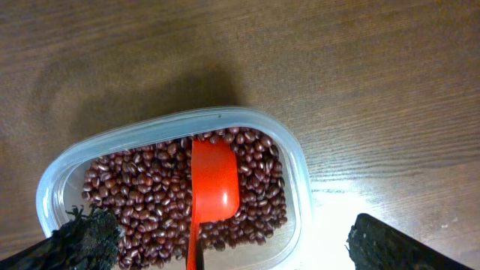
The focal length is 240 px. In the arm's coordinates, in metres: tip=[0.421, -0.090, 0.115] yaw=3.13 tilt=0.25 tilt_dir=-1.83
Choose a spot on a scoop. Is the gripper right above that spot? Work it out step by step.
Scoop: pixel (215, 197)
Spot straight below the gripper: (232, 172)
Gap right in the image ≈ -0.011 m
Gap up in the image ≈ -0.013 m
Image right, in the arm's axes = (cos(yaw), sin(yaw)) = (cos(3.13), sin(3.13)) = (-1.000, 0.012)
Image up, in the arm's axes = (-sin(yaw), cos(yaw)) = (-0.012, -1.000)
Move = gap right × image right + gap up × image up = -0.011 × (-1.000, 0.012) + (-0.013) × (-0.012, -1.000) = (0.011, 0.013) m
Goal = tip + move = (0.421, -0.090) + (0.011, 0.013) = (0.432, -0.077) m
Length of the move = √(0.011² + 0.013²) = 0.017 m
Lined up (within 0.02 m)? 0.017 < 0.02, so yes
